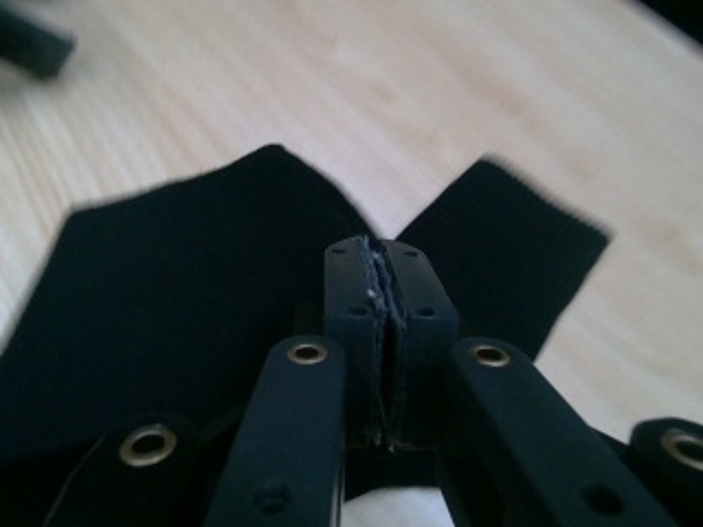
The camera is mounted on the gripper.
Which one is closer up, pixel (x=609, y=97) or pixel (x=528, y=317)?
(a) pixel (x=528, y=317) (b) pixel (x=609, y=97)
(a) pixel (x=528, y=317)

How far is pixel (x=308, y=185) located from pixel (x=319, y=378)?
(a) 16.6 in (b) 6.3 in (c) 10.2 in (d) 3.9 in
(b) 6.3 in

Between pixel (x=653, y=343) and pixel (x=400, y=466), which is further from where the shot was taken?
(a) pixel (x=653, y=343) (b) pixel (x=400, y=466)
(a) pixel (x=653, y=343)

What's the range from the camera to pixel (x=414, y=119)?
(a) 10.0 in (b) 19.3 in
(a) 10.0 in

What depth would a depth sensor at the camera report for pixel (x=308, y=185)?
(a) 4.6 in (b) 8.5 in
(b) 8.5 in

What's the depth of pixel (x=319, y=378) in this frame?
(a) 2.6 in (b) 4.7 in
(a) 2.6 in

